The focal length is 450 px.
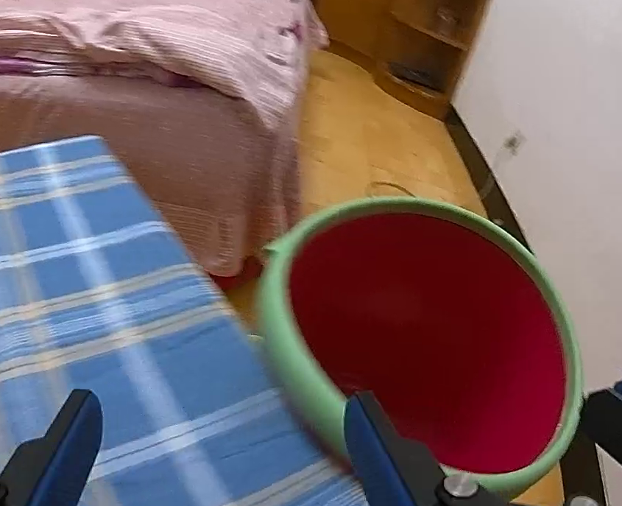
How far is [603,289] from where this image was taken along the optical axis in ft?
3.282

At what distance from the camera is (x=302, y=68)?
3.590 feet

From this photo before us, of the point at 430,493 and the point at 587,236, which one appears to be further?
the point at 587,236

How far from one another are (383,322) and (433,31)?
2.382 meters

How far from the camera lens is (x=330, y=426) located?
0.672ft

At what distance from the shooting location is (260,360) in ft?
0.807

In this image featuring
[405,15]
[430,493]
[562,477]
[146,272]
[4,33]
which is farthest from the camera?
[405,15]

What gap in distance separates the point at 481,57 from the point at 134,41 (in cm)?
186.7

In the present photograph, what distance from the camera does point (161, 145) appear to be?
2.468ft

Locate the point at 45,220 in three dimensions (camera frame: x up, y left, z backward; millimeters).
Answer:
(26, 188, -283)

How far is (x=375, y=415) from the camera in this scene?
0.335 feet

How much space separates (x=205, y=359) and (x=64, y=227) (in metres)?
0.145

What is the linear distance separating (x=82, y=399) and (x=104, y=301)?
165 mm

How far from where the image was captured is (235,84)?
0.704 m

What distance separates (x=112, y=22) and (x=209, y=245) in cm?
46.9

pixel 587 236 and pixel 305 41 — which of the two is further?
pixel 305 41

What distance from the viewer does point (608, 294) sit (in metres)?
0.978

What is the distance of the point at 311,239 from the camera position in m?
0.320

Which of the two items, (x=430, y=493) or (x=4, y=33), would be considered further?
(x=4, y=33)

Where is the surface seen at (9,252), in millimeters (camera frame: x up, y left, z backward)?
(3, 196, -250)

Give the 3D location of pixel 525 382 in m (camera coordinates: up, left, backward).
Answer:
(-0.101, -0.180, -0.331)

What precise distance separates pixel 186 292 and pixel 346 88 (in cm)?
230.4

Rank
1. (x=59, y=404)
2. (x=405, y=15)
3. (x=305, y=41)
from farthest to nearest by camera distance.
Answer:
(x=405, y=15)
(x=305, y=41)
(x=59, y=404)
